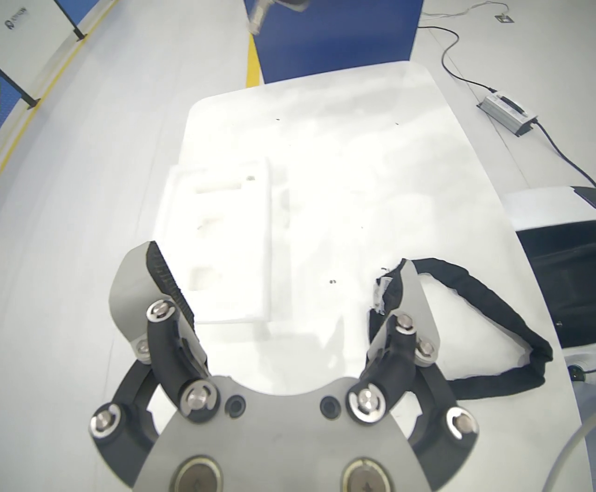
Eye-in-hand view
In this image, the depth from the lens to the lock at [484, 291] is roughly 28.3 cm.
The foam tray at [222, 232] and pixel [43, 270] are 158.5 cm apart.
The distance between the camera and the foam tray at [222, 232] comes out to 37.3 cm.
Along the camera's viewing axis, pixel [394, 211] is 36.9 cm out.
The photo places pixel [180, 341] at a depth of 7.7 cm.
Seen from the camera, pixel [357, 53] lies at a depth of 54.8 cm.
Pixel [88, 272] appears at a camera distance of 115.9 cm.
